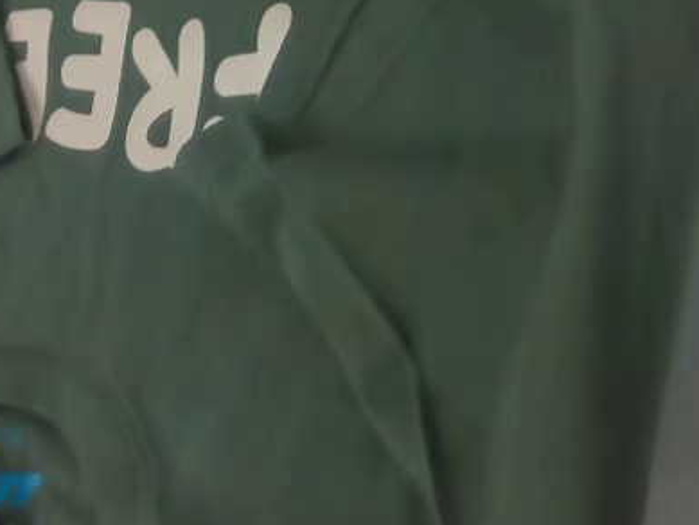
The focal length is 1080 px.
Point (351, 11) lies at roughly 12.6 inches from the camera.
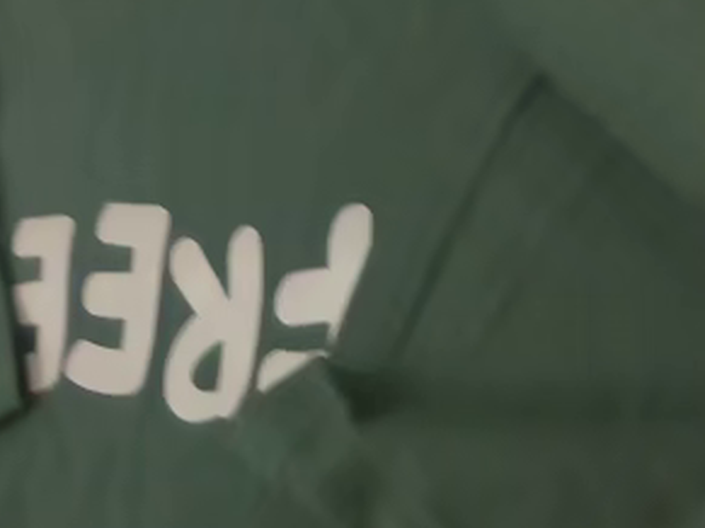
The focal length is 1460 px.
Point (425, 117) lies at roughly 13.9 inches from the camera.
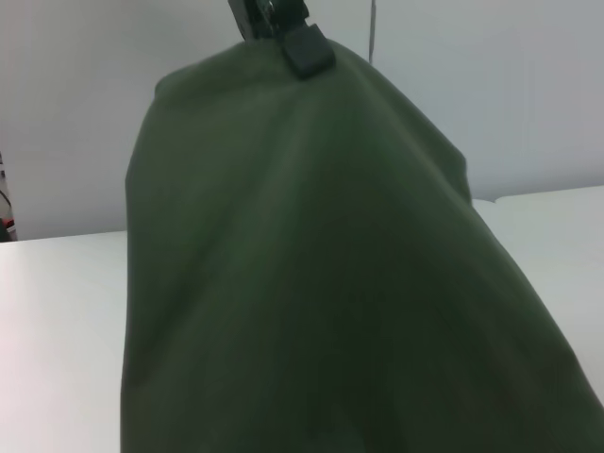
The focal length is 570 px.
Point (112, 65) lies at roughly 23.3 inches from the camera.
